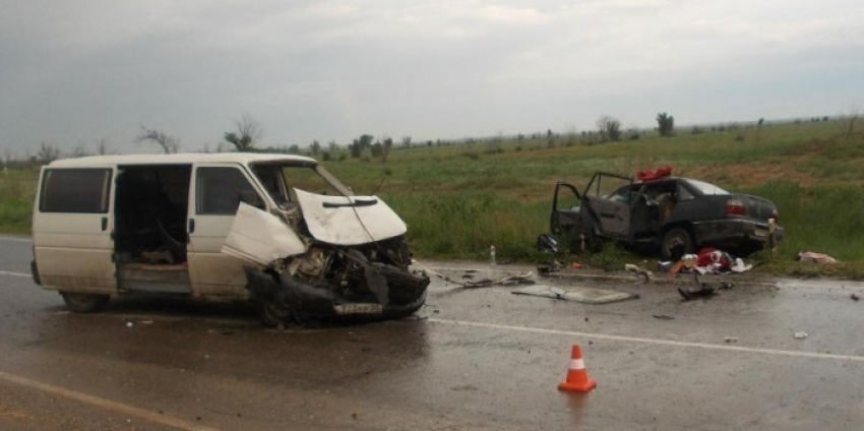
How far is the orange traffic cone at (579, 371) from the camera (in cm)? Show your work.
Edge pixels: (576, 344), (576, 392)
Real span: about 37.2 cm
Span in pixels = 392 - 344 = 48 px
Focal length: about 830 px
Distance = focal length * real span / span in pixels = 830 * 37.2 / 48 = 643.3 cm
